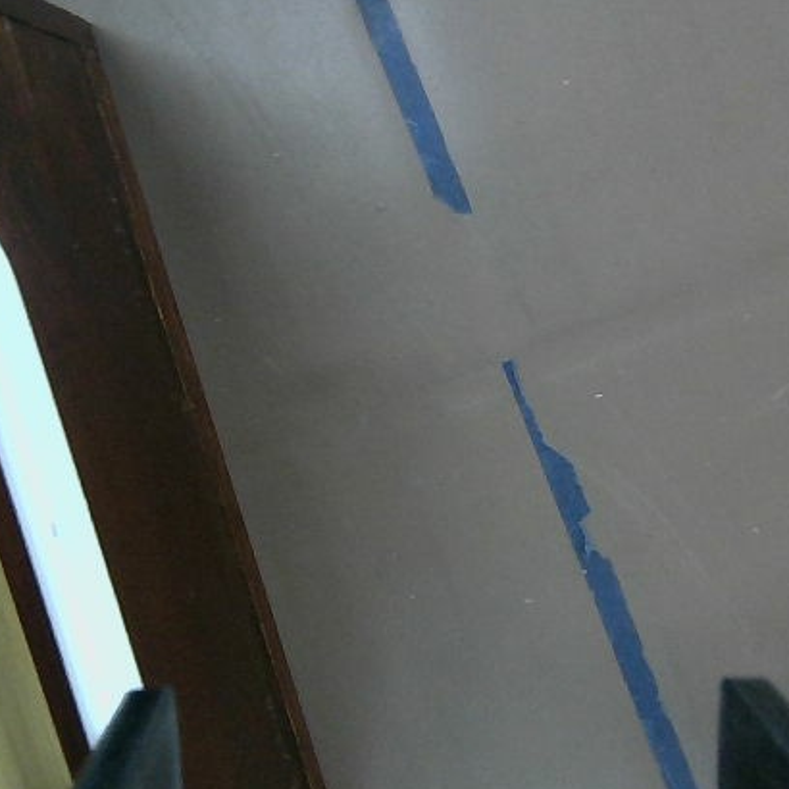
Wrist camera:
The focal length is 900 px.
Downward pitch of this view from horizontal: 74 degrees
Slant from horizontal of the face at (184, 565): 89 degrees
